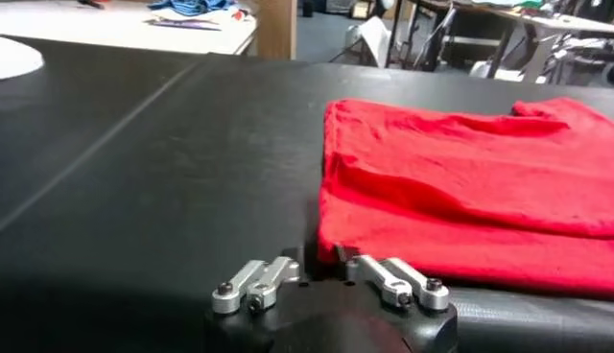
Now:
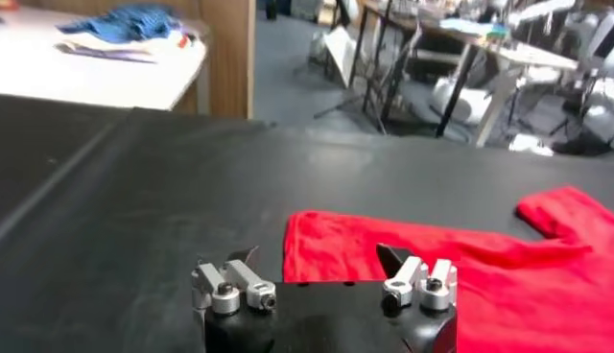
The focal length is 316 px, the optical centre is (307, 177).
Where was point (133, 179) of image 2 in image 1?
[218, 87]
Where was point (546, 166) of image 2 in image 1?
[550, 90]
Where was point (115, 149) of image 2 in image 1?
[202, 73]
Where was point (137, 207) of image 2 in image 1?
[223, 99]
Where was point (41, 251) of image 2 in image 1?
[170, 114]
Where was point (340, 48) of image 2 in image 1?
[374, 36]
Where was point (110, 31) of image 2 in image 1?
[185, 6]
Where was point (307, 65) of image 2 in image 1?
[343, 54]
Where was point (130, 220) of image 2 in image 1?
[220, 104]
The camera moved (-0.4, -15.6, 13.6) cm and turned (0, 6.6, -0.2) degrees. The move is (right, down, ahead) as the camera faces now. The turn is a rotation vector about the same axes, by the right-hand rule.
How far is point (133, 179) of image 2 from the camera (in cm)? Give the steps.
Match in image 1: (218, 87)
Lens distortion: small
With the camera's turn undone = (218, 87) rotated by (0, -6.6, 0.2) degrees = (178, 83)
Parallax in y = 83 - 179 = -96 px
Pixels from centre = 83 - 177 = -94 px
Depth = (focal length × move down - pixels from centre × move ahead) / parallax = (316 × (-15.6) - (-94) × 13.6) / (-96) = (-4929.6 - (-1278.4)) / (-96) = -3651.2 / (-96) = 38.0 cm
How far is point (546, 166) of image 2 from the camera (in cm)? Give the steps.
Match in image 1: (550, 90)
Lens distortion: small
With the camera's turn undone = (550, 90) rotated by (0, -6.6, 0.2) degrees = (497, 97)
Parallax in y = 97 - 166 = -69 px
Pixels from centre = 97 - 177 = -80 px
Depth = (focal length × move down - pixels from centre × move ahead) / parallax = (316 × (-15.6) - (-80) × 13.6) / (-69) = (-4929.6 - (-1088)) / (-69) = -3841.6 / (-69) = 55.7 cm
